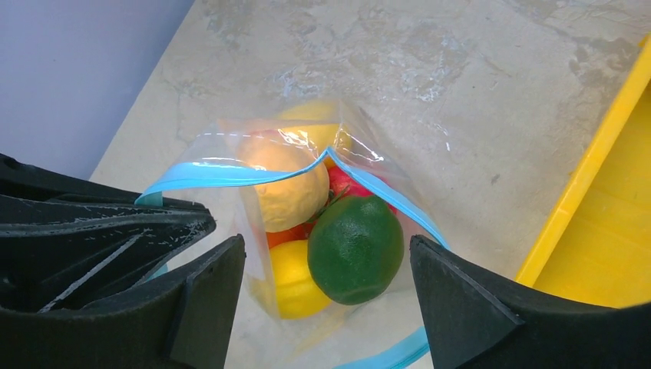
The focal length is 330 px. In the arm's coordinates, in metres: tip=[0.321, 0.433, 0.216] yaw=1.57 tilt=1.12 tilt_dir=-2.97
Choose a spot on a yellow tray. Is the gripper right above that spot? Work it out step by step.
Yellow tray: pixel (586, 265)
Spot straight below the gripper: (368, 258)
Error right in the picture ≈ 0.155 m
Error up in the picture ≈ -0.004 m
Picture right, in the arm's axes = (cos(yaw), sin(yaw)) = (cos(1.57), sin(1.57)) = (0.001, 1.000)
Picture up, in the arm's axes = (-sin(yaw), cos(yaw)) = (-1.000, 0.001)
Move = error right × picture right + error up × picture up = 0.155 × (0.001, 1.000) + (-0.004) × (-1.000, 0.001) = (0.004, 0.155) m
New position = tip + move = (0.321, 0.433) + (0.004, 0.155) = (0.325, 0.588) m
Distance to move = √(0.004² + 0.155²) = 0.155 m
Lined up (within 0.02 m)? 0.155 ≥ 0.02, so no
